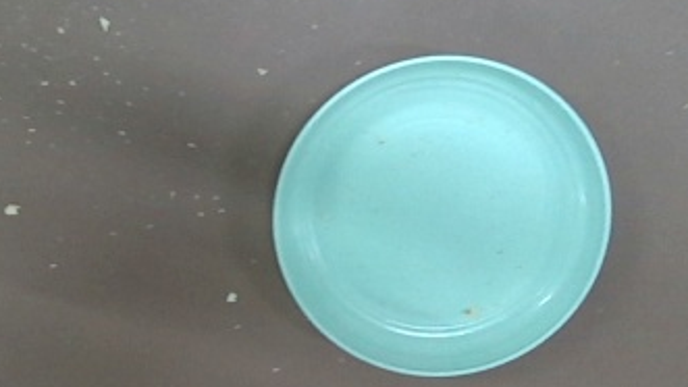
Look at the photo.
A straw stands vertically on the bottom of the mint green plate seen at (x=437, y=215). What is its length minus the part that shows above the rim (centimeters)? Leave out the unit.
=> 1.7
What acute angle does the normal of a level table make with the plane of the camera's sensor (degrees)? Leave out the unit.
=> 76
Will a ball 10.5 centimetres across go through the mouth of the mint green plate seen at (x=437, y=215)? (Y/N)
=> Y
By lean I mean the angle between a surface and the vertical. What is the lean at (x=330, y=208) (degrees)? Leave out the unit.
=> 83
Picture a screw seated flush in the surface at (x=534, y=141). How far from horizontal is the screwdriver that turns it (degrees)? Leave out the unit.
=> 75
